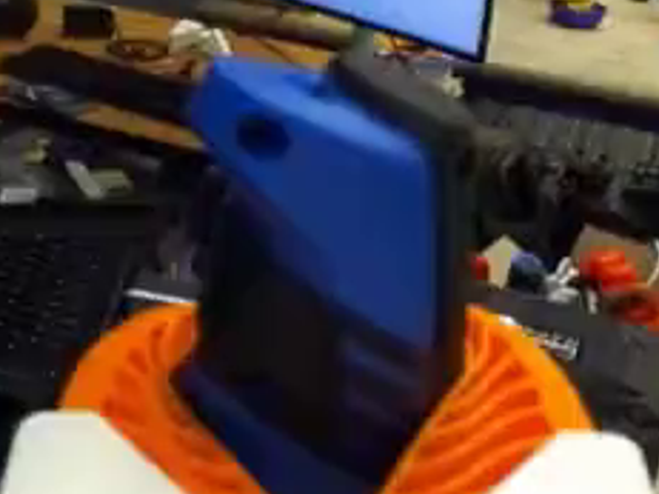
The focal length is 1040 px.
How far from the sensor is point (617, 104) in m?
2.221

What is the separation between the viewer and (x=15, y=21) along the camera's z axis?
1929mm

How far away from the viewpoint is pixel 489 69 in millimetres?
2295

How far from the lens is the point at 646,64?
7.971 feet

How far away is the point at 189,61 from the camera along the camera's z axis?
188.6cm

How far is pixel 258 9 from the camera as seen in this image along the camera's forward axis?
2199mm

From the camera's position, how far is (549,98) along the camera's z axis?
2.264 metres

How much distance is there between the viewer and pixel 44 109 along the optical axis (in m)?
1.594

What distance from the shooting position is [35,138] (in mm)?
3473

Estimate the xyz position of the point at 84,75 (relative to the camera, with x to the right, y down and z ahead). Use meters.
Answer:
(-0.411, -0.287, 1.734)
